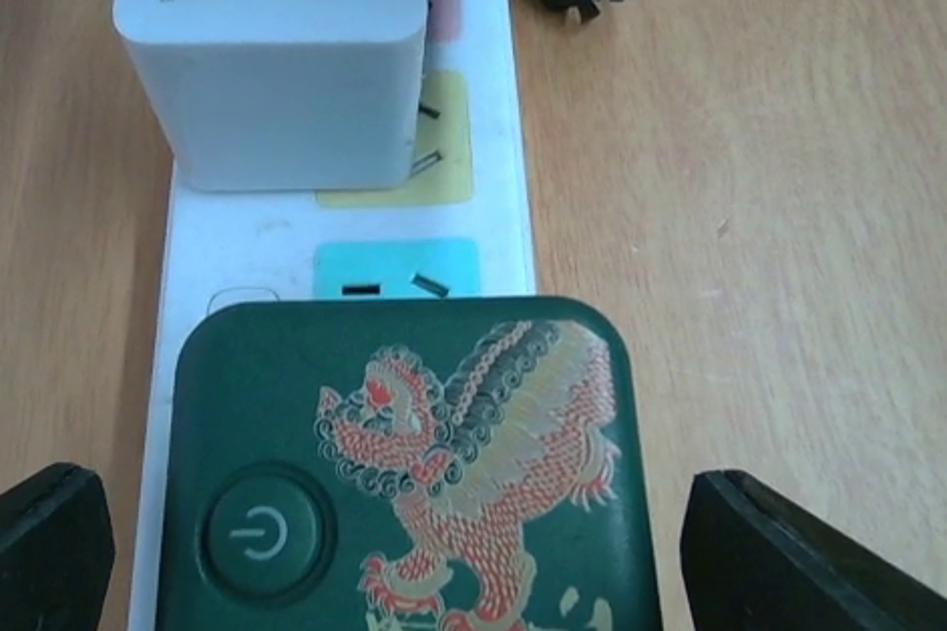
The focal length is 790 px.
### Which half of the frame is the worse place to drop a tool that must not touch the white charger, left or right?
Left.

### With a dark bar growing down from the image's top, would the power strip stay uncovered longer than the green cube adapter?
No.

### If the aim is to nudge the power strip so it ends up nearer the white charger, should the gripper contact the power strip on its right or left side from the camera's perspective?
Right.

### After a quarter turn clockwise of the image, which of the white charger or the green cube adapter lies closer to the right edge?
The white charger.

